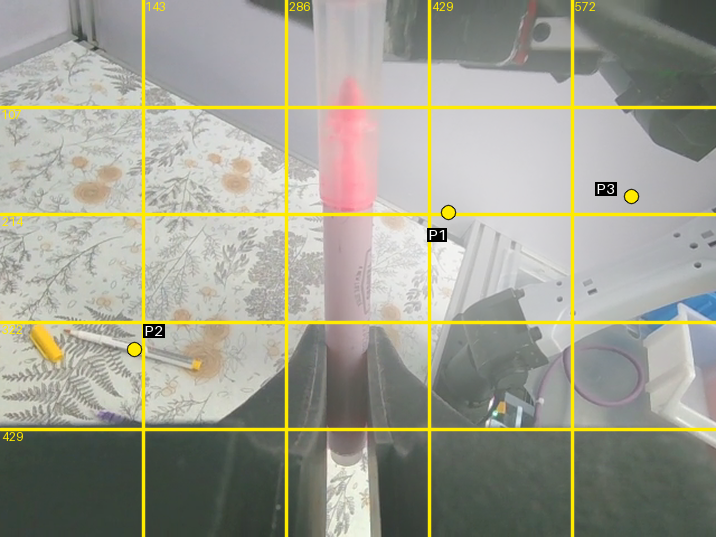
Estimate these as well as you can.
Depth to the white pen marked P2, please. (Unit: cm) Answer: 48.0
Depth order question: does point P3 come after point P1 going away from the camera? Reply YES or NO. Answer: NO
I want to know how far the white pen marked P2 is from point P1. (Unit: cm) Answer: 53.7
